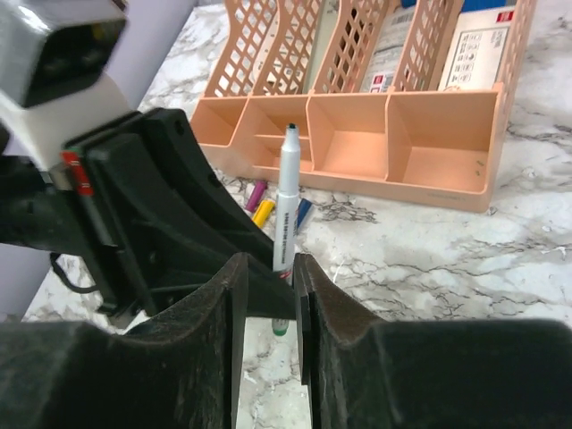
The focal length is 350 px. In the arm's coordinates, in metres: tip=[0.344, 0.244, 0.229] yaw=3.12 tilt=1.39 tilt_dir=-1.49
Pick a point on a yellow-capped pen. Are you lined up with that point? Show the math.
Yellow-capped pen: at (264, 209)
Where the gripper would land, going straight down: (393, 331)
Gap right in the picture ≈ -0.126 m
Gap up in the picture ≈ 0.150 m
Picture right, in the arm's axes = (cos(yaw), sin(yaw)) = (cos(3.12), sin(3.12)) = (-1.000, 0.022)
Picture up, in the arm's axes = (-sin(yaw), cos(yaw)) = (-0.022, -1.000)
Move = gap right · picture right + gap up · picture up = -0.126 · (-1.000, 0.022) + 0.150 · (-0.022, -1.000) = (0.123, -0.153) m
Target = tip + move = (0.344, 0.244) + (0.123, -0.153) = (0.467, 0.091) m
Distance to move = √(0.123² + (-0.153)²) = 0.196 m
Lined up (within 0.02 m)? 0.196 ≥ 0.02, so no
